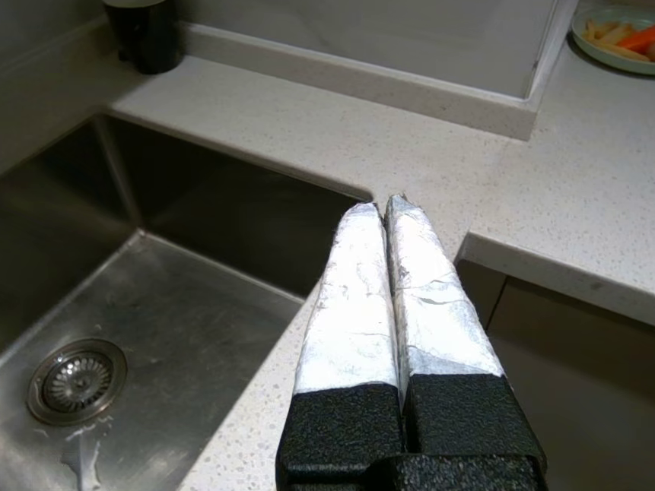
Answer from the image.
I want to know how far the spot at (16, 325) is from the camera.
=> 0.637 meters
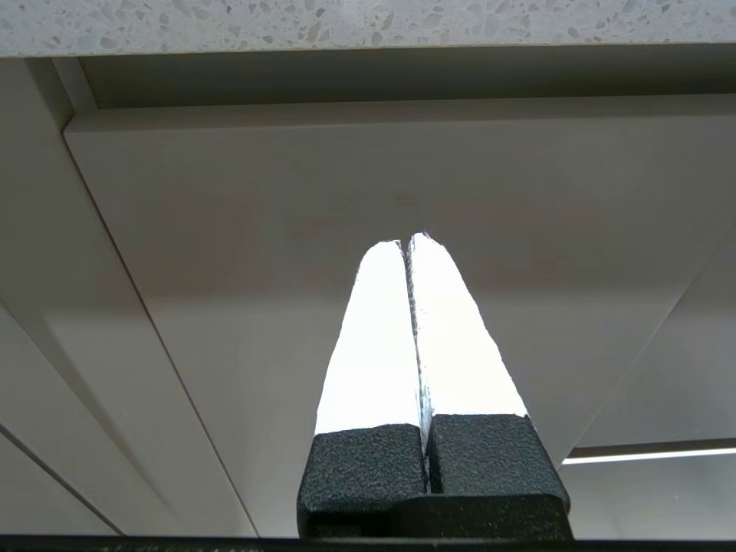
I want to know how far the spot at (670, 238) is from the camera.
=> 0.244 meters
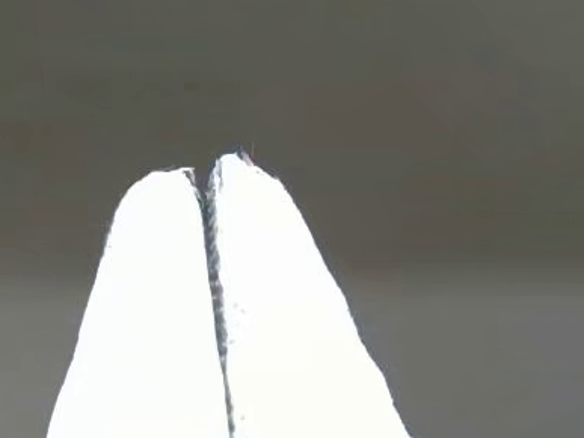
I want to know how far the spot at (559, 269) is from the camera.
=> 0.293 meters
